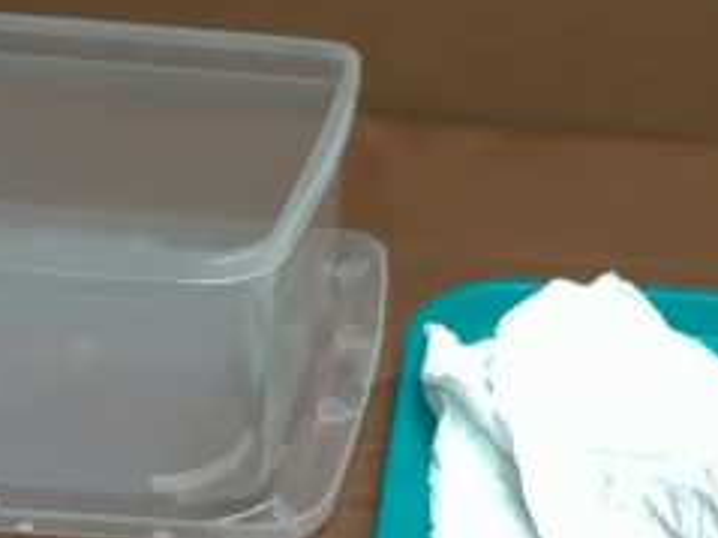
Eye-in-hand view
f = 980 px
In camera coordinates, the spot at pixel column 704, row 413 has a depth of 32 cm.
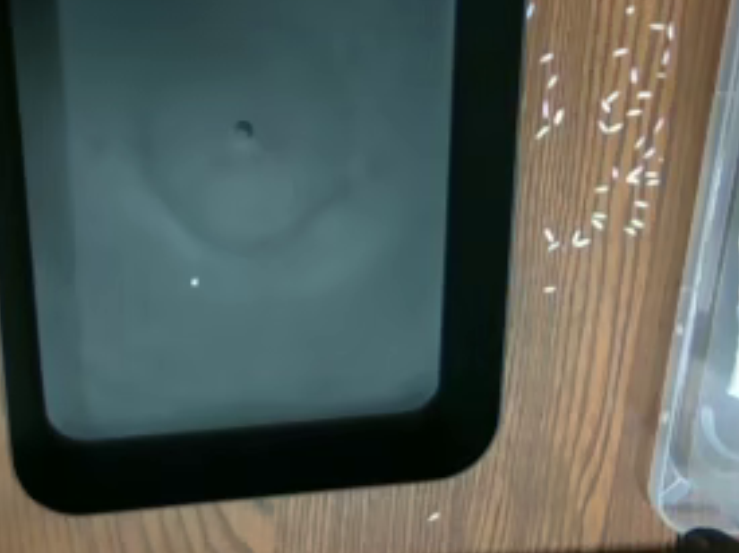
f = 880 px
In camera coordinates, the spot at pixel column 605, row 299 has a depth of 40 cm.
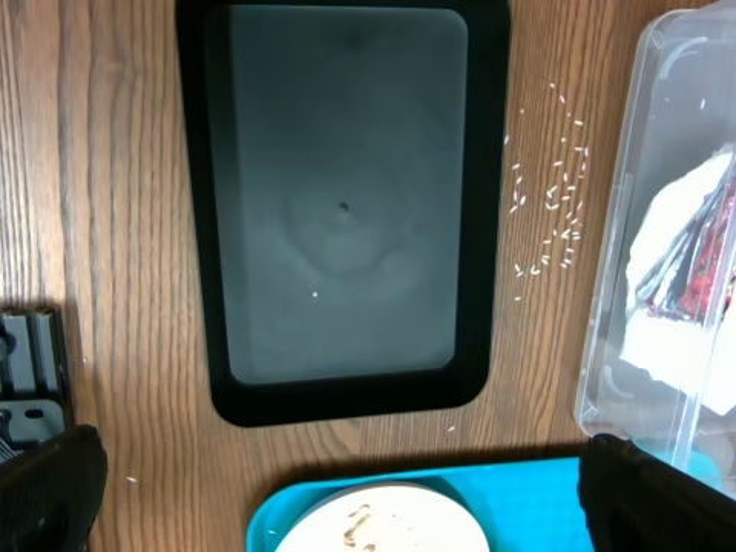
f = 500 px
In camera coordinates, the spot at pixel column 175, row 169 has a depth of 31 cm.
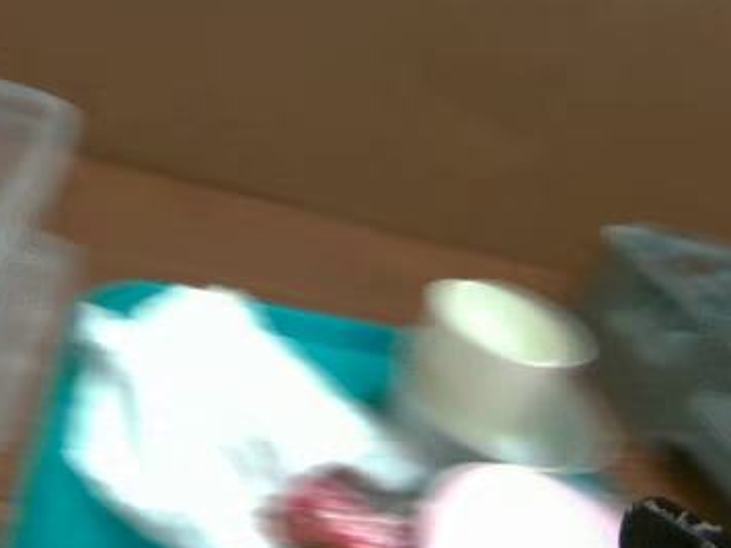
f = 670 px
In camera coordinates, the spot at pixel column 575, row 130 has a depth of 65 cm.
